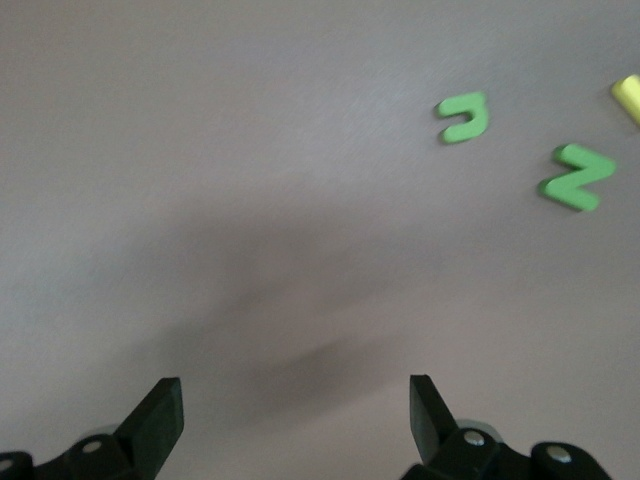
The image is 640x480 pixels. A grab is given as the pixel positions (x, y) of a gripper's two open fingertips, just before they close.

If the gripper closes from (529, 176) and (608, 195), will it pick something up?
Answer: Yes

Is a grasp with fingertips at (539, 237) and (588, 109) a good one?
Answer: Yes

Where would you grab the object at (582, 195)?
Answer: [[562, 239], [593, 116]]

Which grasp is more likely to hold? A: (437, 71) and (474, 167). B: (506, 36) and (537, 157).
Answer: A

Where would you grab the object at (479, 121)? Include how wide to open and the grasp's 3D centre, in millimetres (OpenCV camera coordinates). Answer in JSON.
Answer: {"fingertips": [[419, 127], [502, 109]], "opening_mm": 47, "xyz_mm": [76, -68, 212]}

